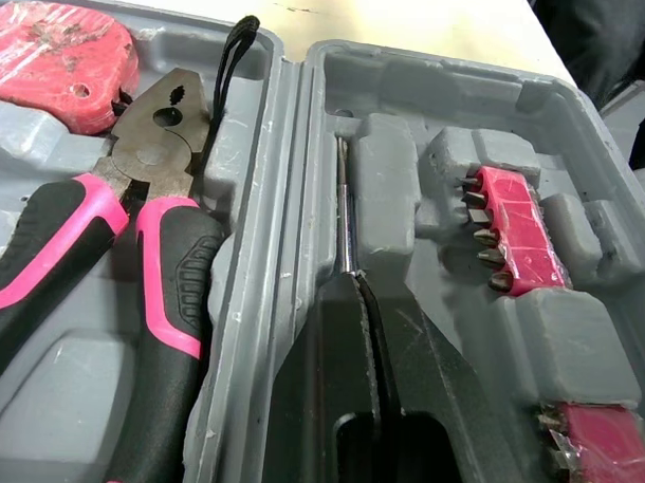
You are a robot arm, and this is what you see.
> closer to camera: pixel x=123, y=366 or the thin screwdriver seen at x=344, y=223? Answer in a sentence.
Pixel x=123, y=366 is nearer the lens.
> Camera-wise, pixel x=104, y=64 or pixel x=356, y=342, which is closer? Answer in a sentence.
Pixel x=356, y=342 is nearer the lens.
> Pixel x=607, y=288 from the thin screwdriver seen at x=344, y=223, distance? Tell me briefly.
Around 84 mm.
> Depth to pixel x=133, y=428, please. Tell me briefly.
About 80 mm from the camera.
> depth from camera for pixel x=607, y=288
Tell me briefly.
Approximately 128 mm.
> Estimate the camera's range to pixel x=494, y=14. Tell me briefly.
252 mm, roughly.
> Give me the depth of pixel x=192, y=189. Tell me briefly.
Looks like 125 mm.
